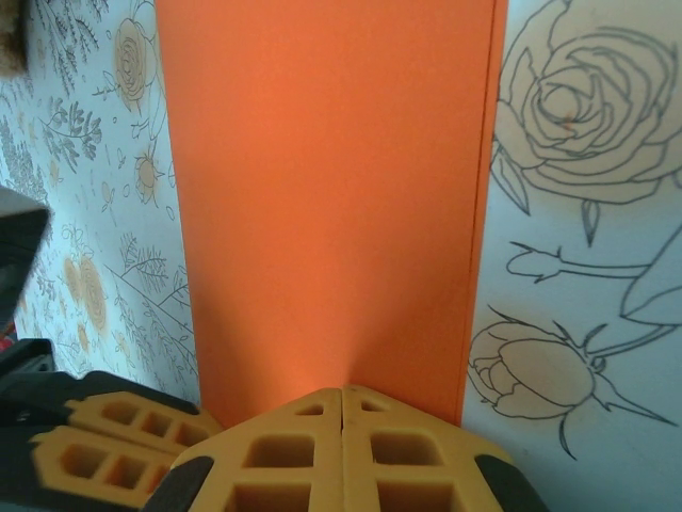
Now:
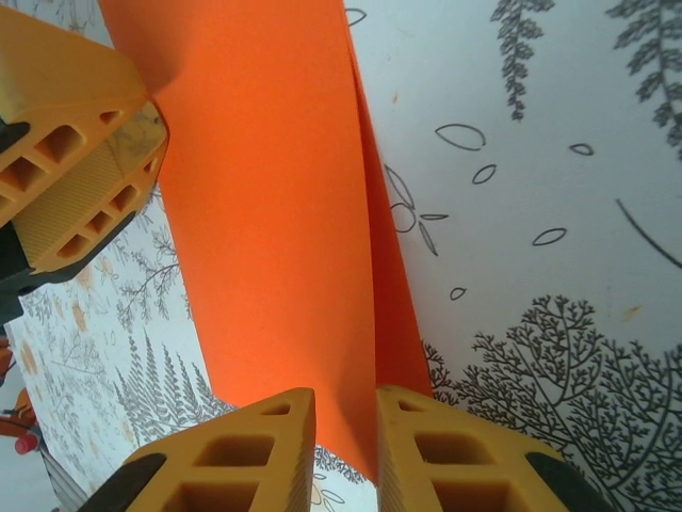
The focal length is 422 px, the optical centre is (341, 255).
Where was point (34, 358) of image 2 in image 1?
[26, 303]
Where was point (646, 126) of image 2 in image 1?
out of view
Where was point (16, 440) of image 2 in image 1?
out of view
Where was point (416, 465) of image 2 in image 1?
on the gripper
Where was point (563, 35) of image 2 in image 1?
out of view
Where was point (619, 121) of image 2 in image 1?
out of view
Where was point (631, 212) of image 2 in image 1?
out of view
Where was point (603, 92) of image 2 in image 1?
out of view
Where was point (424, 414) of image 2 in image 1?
on the gripper
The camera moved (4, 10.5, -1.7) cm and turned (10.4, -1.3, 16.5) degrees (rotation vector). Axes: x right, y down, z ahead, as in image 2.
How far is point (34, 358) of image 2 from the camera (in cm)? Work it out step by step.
In image 1: (26, 303)
Lens distortion: small
Without the rotation = (26, 303) rotated by (-10.4, 1.3, -16.5) degrees = (62, 472)
Parallax in y = 472 - 358 = 114 px
Pixels from centre = 472 - 255 = 217 px
Depth = (focal length * move down - pixels from centre * move ahead) / parallax = (422 * 10.5 - 217 * (-1.7)) / 114 = (4431 - (-368.9)) / 114 = 4799.9 / 114 = 42.1 cm
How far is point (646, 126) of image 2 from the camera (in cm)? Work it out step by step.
In image 1: out of view, so can't triangulate
Depth ≈ 5.8 cm
